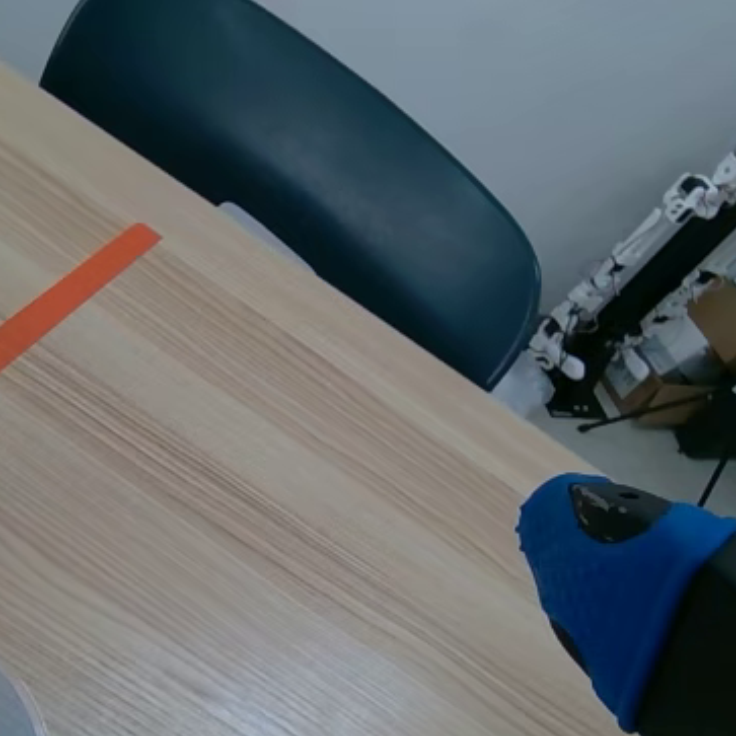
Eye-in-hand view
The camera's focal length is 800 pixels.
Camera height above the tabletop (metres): 0.33
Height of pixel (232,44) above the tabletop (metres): 0.05
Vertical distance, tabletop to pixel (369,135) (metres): 0.06
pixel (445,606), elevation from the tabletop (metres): 0.00
